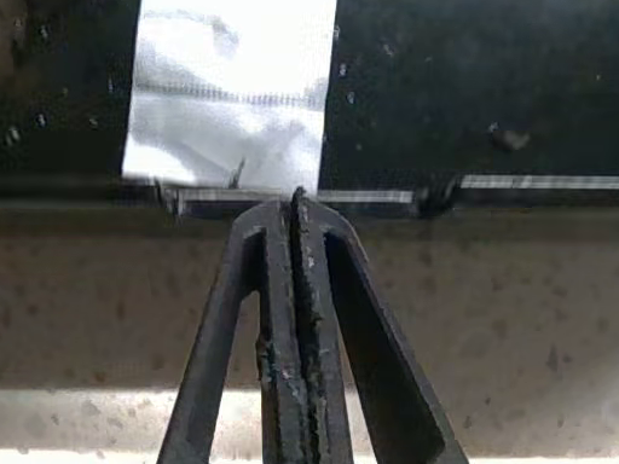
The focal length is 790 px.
the surface at (463, 68) → the surface at (57, 373) length (inches)	4
camera depth of the surface at (463, 68) (inches)	6
true distance the surface at (495, 169) to the surface at (439, 289) (inches)	1
the surface at (325, 170) distance from viewpoint (inches)	6
depth to the surface at (348, 135) (inches)	6
camera-to-surface at (439, 289) distance (inches)	7
estimated depth of the surface at (495, 169) (inches)	6
